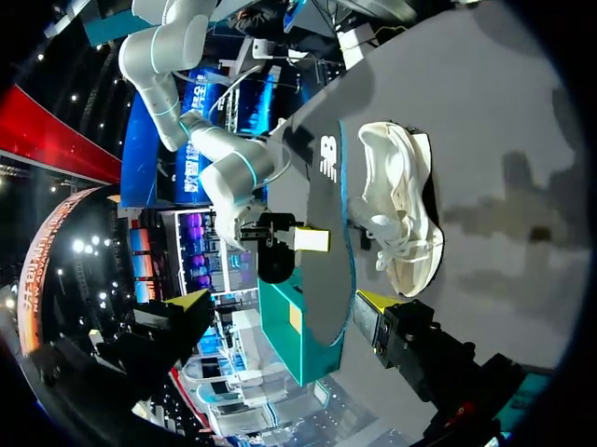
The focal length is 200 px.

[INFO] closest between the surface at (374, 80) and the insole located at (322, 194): The insole located at (322, 194).
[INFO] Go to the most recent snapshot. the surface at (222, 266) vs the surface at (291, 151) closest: The surface at (291, 151).
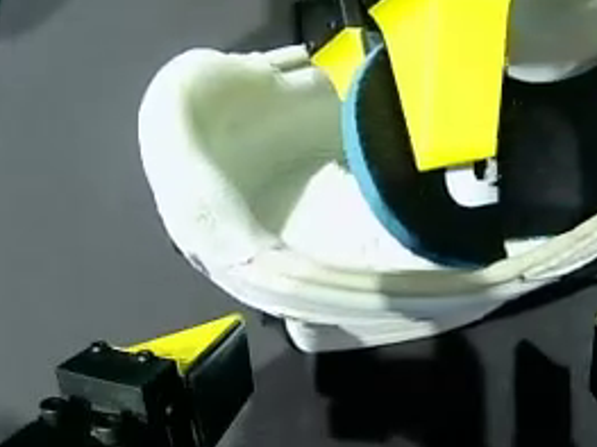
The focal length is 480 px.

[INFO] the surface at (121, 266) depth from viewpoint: 232 mm.
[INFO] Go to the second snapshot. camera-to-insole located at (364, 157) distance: 95 mm.
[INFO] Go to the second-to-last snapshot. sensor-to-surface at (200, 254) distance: 5679 mm.
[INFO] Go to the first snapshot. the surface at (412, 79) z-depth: 245 mm.
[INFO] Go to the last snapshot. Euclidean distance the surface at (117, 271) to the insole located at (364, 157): 177 mm.
